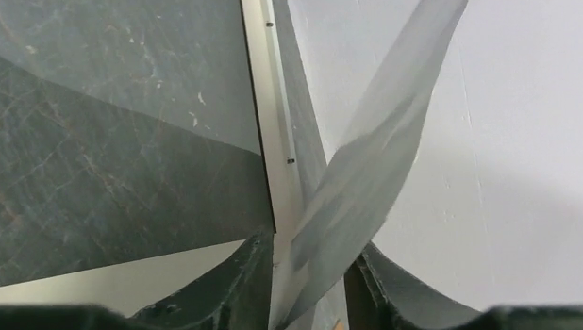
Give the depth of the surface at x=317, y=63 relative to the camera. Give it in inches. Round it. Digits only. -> 26
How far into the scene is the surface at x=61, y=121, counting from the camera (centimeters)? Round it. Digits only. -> 19
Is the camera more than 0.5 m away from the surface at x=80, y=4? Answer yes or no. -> No
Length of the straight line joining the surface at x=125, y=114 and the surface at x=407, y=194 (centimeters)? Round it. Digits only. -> 54
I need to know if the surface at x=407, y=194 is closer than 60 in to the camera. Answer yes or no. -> Yes
